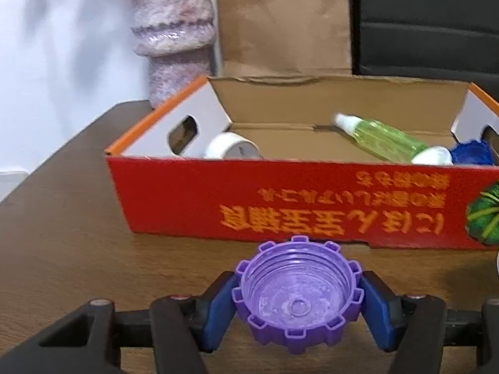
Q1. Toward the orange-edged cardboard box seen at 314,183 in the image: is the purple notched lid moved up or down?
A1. up

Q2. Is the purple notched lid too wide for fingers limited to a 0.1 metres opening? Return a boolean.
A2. false

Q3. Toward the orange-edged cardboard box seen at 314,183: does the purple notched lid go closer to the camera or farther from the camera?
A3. farther

